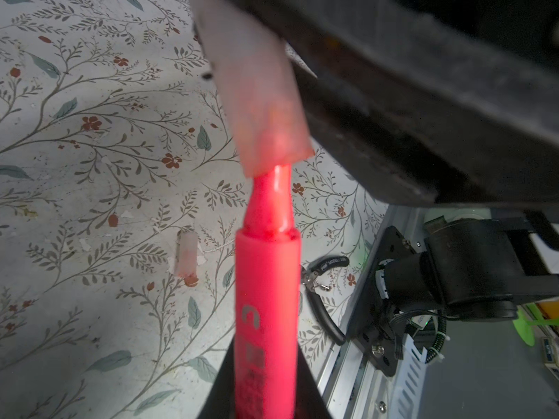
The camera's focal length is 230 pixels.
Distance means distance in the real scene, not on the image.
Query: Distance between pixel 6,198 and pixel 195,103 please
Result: About 7.8 inches apart.
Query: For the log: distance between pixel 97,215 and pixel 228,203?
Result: ~4.7 inches
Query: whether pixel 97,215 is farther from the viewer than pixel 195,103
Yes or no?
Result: No.
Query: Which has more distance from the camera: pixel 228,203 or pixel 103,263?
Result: Pixel 228,203 is deeper.
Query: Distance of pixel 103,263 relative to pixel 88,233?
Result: It's about 1.0 inches.
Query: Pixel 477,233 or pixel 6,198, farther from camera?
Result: The farther one is pixel 477,233.
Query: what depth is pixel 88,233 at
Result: Somewhere near 6.9 inches.
